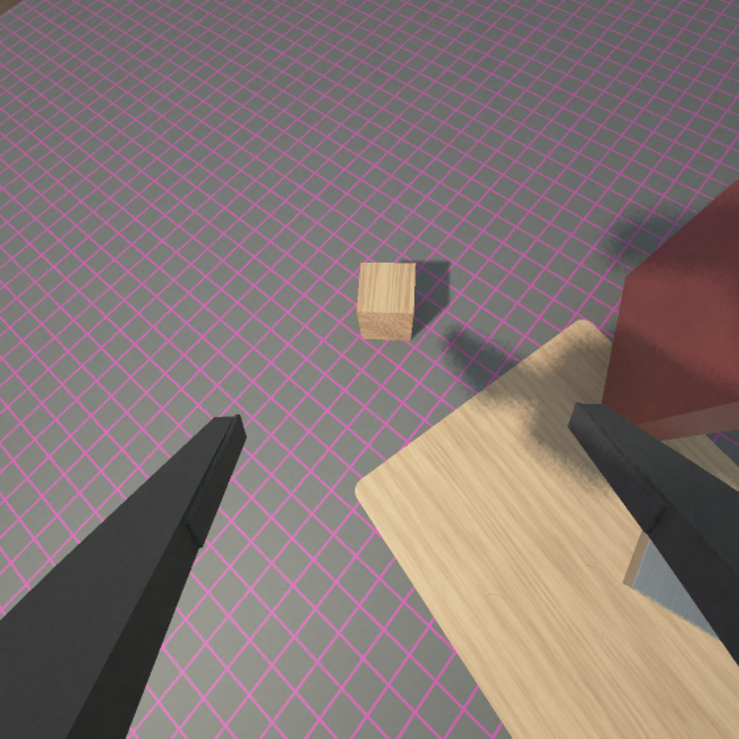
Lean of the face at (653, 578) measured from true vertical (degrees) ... 90 degrees
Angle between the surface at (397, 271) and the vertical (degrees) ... 90 degrees
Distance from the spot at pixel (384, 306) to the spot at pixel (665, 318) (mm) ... 157 millimeters
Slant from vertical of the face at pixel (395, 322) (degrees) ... 0 degrees
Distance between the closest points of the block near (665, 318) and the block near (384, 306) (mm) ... 134 millimeters
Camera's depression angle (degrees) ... 72 degrees
